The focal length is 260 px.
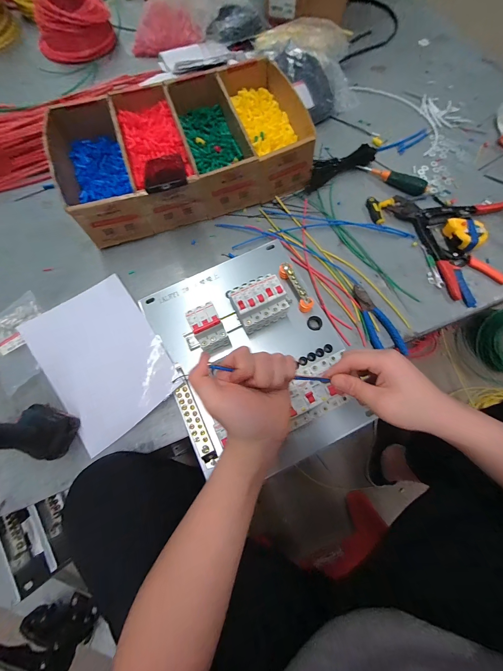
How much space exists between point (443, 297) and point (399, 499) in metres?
0.599

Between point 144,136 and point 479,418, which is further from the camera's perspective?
point 144,136

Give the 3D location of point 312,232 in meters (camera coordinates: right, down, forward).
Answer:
(0.139, -0.235, 0.604)

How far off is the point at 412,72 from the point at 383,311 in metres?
0.858

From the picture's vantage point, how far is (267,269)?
560 mm

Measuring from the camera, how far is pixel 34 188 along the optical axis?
661 millimetres

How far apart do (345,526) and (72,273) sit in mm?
1016

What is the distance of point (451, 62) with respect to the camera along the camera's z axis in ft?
2.673

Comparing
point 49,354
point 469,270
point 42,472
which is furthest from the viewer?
point 469,270

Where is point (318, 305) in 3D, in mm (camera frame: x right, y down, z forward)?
(133, -60, 529)

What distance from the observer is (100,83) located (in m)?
0.782

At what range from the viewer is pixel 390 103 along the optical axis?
751mm

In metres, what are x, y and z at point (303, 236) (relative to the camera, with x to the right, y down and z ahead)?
(0.117, -0.224, 0.598)

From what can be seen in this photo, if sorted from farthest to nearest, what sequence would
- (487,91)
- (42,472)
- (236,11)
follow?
1. (236,11)
2. (487,91)
3. (42,472)

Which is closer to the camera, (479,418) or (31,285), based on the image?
(479,418)

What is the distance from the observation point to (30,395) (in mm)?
475

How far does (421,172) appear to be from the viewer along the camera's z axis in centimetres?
67.8

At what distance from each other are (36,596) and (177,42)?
5.487 ft

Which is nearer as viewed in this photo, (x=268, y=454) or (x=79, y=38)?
(x=268, y=454)

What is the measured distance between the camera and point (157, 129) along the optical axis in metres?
0.620

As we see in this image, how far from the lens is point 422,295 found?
0.551 m

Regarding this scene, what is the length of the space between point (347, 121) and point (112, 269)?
2.477 feet

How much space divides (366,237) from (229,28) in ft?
2.887
